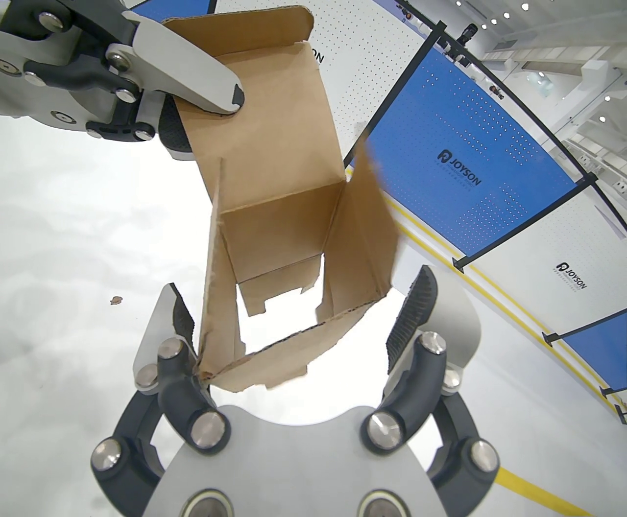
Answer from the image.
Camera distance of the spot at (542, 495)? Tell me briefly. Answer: 1.22 metres from the camera.
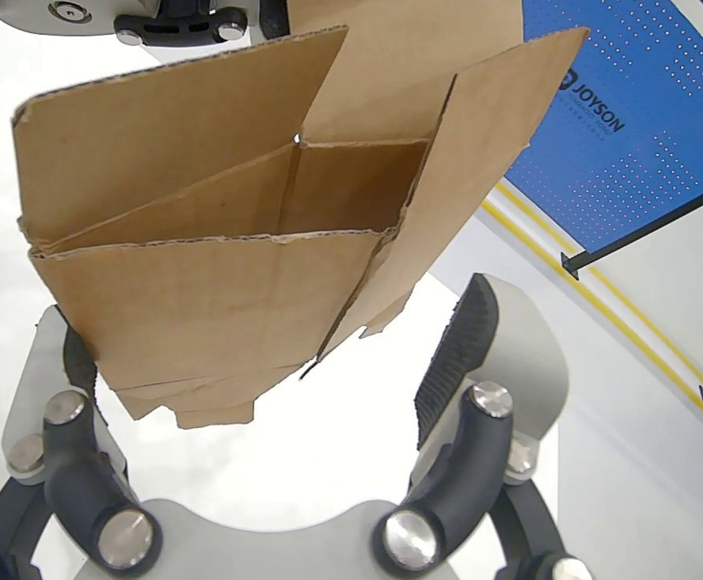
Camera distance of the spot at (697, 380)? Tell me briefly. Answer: 2.65 metres from the camera.
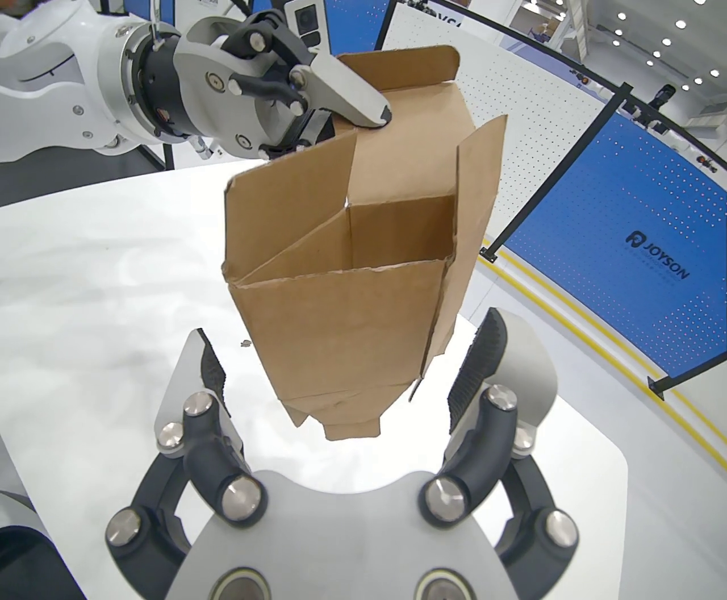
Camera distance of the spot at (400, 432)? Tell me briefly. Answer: 0.36 metres from the camera.
